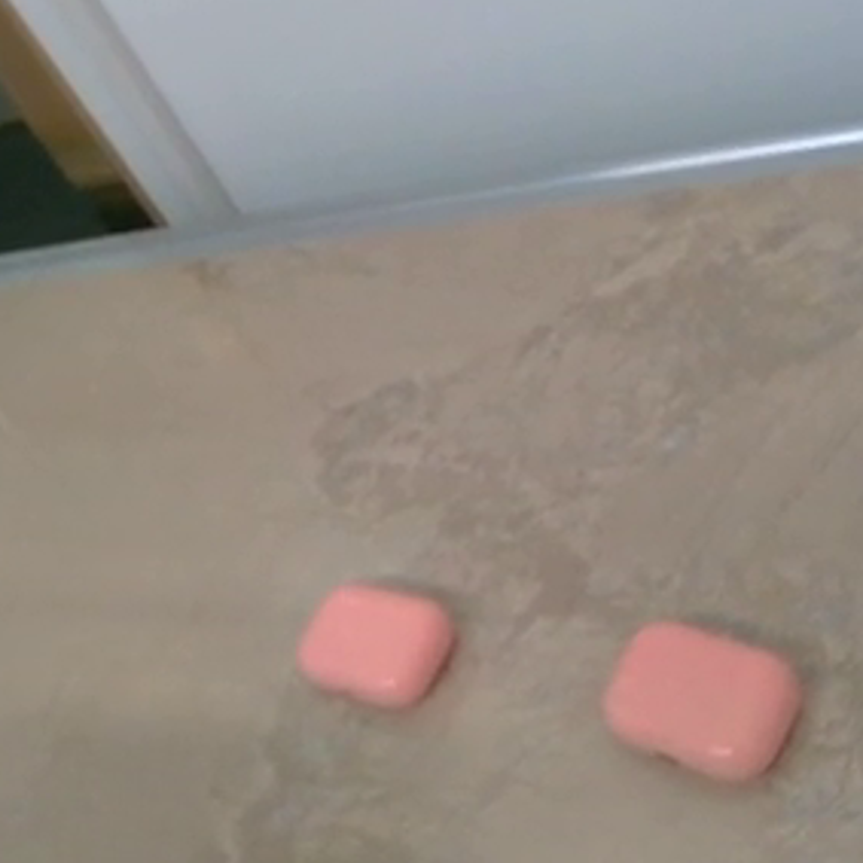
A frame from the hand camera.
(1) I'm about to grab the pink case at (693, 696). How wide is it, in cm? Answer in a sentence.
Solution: My estimate is 5.9 centimetres.
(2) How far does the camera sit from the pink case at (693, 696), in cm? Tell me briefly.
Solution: About 38.2 centimetres from the camera.
